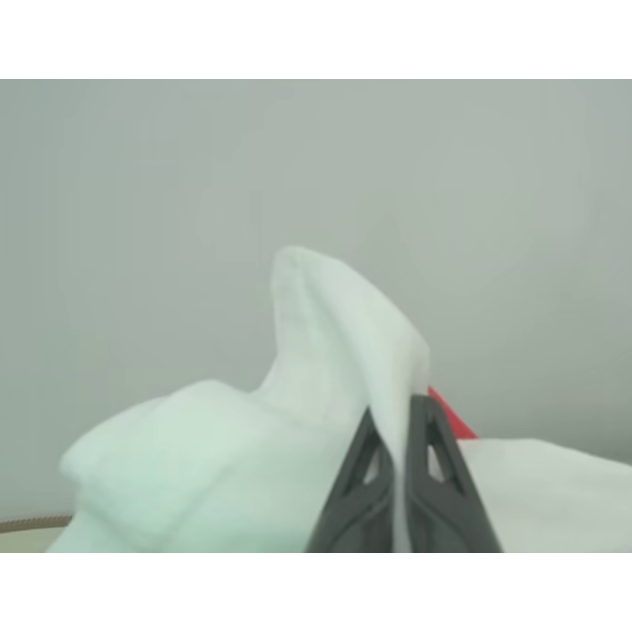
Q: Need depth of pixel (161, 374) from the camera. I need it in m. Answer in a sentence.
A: The depth is 0.451 m.
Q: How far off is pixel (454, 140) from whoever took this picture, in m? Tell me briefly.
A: 0.353 m or so.
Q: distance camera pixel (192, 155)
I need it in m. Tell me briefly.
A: About 0.372 m from the camera.
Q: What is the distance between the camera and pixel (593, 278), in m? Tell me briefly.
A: About 0.385 m from the camera.
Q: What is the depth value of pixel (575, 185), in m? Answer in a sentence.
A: The camera is 0.357 m from pixel (575, 185).
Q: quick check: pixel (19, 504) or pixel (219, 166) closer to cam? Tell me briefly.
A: Closer: pixel (219, 166)
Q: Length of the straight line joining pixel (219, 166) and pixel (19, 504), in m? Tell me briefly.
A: Approximately 0.395 m.
